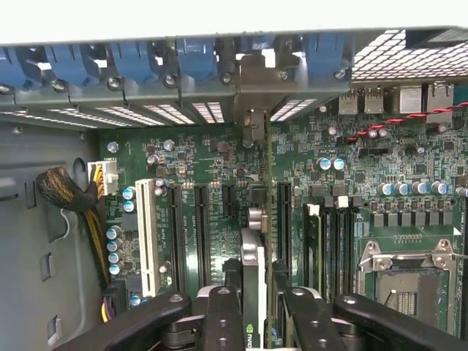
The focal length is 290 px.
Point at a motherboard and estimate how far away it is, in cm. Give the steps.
Position in the image: (368, 208)
Opposite edges: (107, 213), (463, 223)
Size in the image = √((463 − 107)² + (223 − 213)²) = 356 px
Physical size ≈ 27.3 cm
Distance from the camera = focal length × physical size ÷ size in the image = 290 × 27.3 ÷ 356 = 22.2 cm
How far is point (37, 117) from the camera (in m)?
0.132
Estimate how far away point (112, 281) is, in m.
0.220
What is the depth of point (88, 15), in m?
0.062
